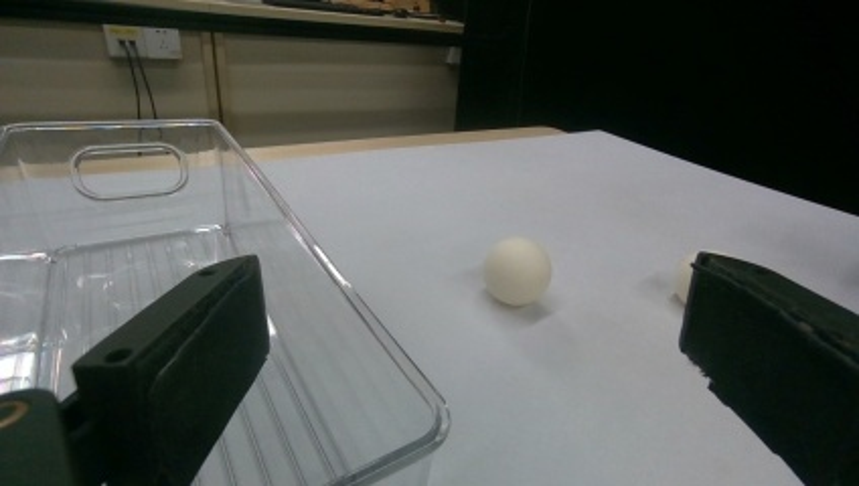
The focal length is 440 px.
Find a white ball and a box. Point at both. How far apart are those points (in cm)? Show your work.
White ball: at (517, 266), depth ≈ 24.3 cm
Box: at (138, 199), depth ≈ 26.7 cm
Gap in the image plane ≈ 23.0 cm
Depth gap = 26.7 − 24.3 = 2.4 cm
Distance = √(gap in the image plane² + depth gap²) = √(23.0² + 2.4²) = 23.1 cm
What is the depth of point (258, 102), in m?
1.430
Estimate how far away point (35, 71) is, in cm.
108.2
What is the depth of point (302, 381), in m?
0.193
